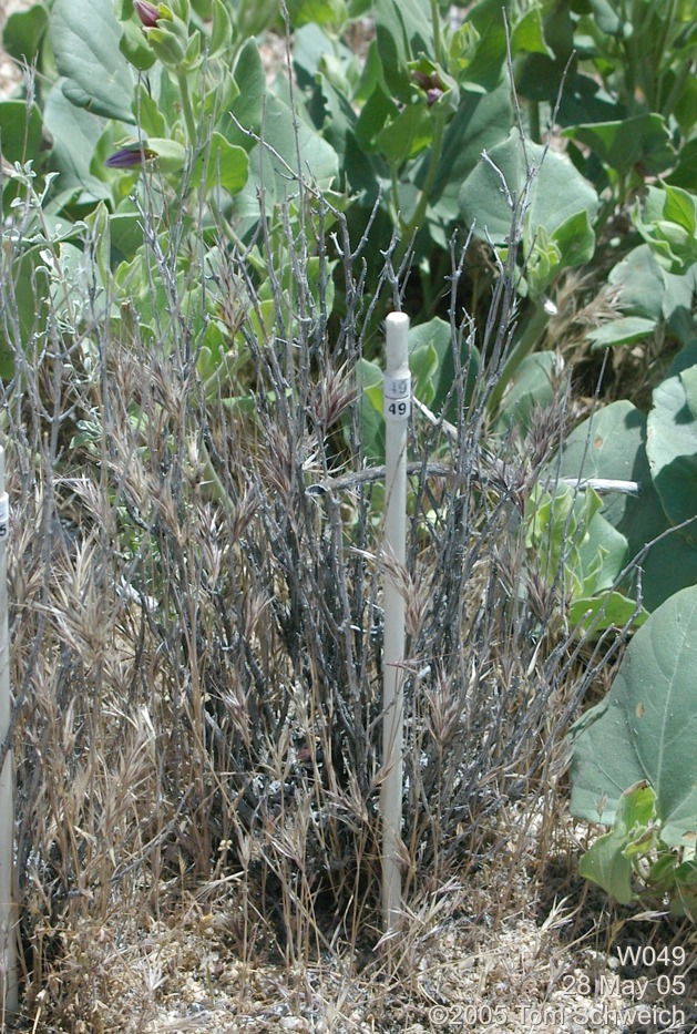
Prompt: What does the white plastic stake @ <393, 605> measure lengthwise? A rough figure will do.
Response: It comes to about 257 mm.

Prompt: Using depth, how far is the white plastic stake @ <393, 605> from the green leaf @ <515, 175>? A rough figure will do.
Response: Around 382 mm, point to point.

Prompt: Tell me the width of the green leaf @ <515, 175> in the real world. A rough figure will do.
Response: Around 62 mm across.

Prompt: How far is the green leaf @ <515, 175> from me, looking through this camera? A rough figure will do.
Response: 1068 mm from the camera.

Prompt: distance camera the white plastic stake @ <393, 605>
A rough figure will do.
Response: About 775 mm from the camera.

